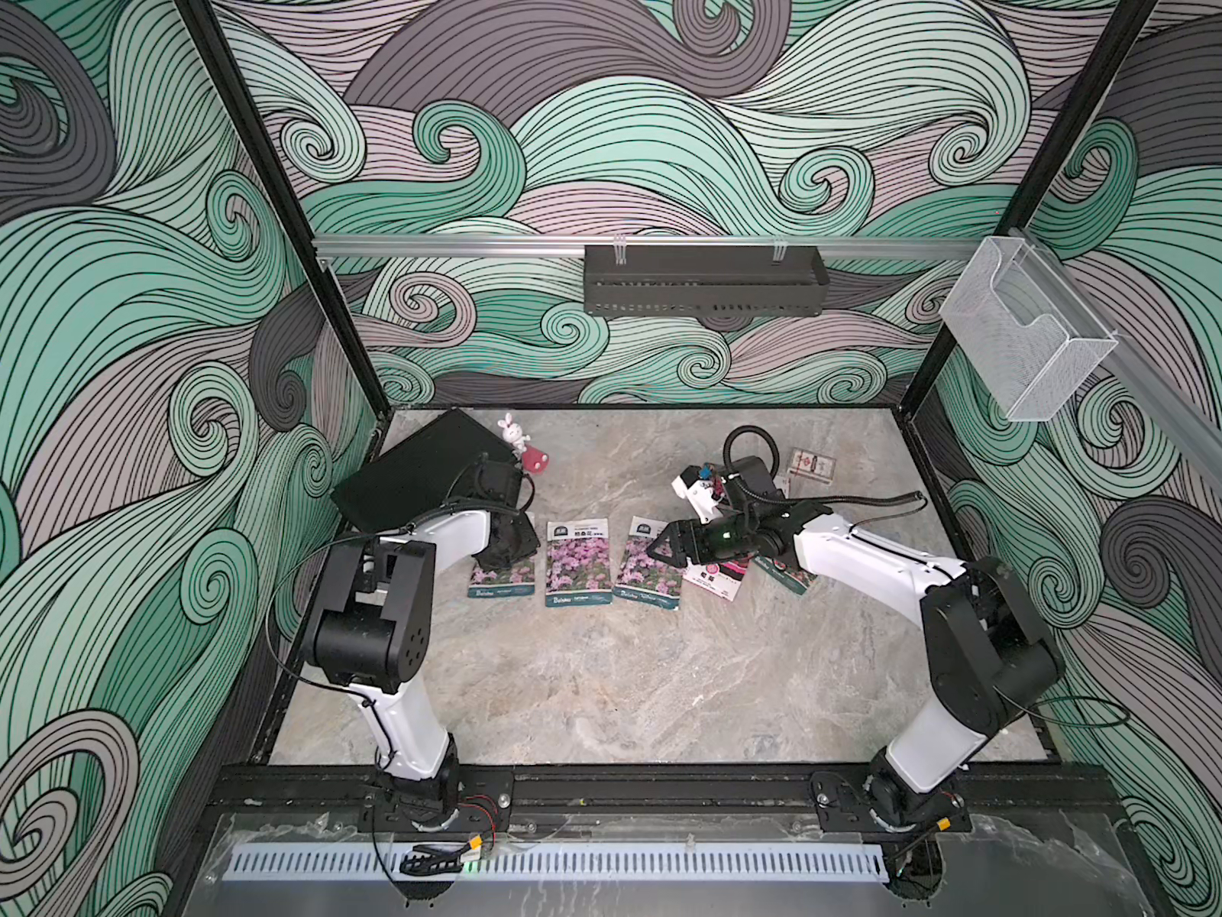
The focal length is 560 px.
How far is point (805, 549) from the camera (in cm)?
63.3
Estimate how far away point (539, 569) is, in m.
0.984
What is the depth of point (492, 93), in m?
0.807
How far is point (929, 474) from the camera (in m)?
1.182
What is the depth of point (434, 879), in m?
0.711
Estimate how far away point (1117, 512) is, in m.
0.763
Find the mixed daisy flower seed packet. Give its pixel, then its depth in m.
(794, 580), 0.958 m
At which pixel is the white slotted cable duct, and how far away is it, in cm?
(302, 863), 71.1 cm
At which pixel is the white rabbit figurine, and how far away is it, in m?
(512, 433), 1.088 m
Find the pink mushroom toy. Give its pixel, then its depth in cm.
(536, 461), 111.7 cm
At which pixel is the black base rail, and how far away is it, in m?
(239, 800), 0.755 m
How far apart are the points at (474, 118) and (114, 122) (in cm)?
42.5
